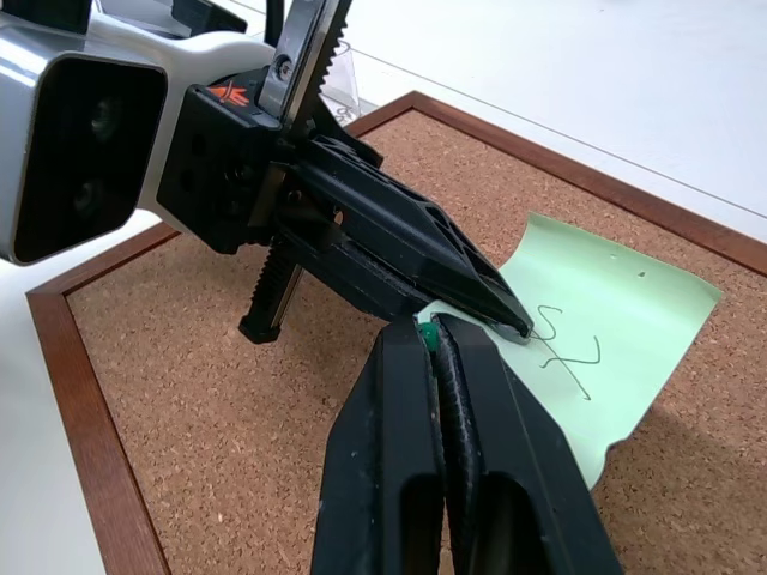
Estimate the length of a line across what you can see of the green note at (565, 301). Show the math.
Actual size: about 5.3 cm
Opposite edges: (514, 252), (659, 394)
Size in the image = sqrt((659 - 514)^2 + (394 - 252)^2) = 203 px
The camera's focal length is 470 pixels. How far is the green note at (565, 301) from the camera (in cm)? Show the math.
Distance from the camera = focal length * actual size / size in the image = 470 * 5.3 / 203 = 12.3 cm
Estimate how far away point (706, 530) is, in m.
0.145
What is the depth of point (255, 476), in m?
0.177
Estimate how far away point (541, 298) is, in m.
0.124
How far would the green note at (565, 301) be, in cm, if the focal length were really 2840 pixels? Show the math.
Distance from the camera = focal length * actual size / size in the image = 2840 * 5.3 / 203 = 74.1 cm
